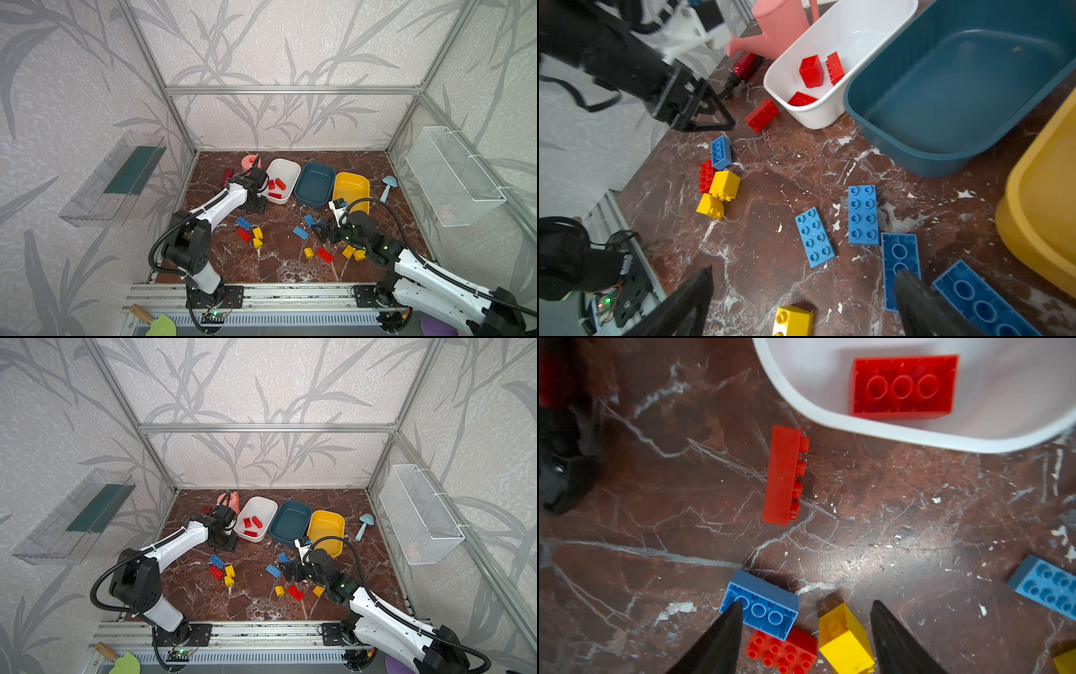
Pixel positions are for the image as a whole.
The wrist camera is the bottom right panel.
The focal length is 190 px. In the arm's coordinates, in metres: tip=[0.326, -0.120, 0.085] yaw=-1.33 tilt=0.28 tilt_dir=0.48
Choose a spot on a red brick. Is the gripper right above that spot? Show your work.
Red brick: at (783, 474)
Where the gripper would land: (810, 546)
Error right in the picture ≈ -0.018 m
Error up in the picture ≈ 0.062 m
Picture right, in the arm's axes = (cos(yaw), sin(yaw)) = (cos(-1.33), sin(-1.33)) = (0.238, -0.971)
Picture up, in the arm's axes = (-sin(yaw), cos(yaw)) = (0.971, 0.238)
Move = error right × picture right + error up × picture up = -0.018 × (0.238, -0.971) + 0.062 × (0.971, 0.238) = (0.056, 0.032) m
New position = tip + move = (0.326, -0.120) + (0.056, 0.032) = (0.382, -0.088) m
Distance to move = √(0.056² + 0.032²) = 0.064 m
Lined up (within 0.02 m)? 0.064 ≥ 0.02, so no
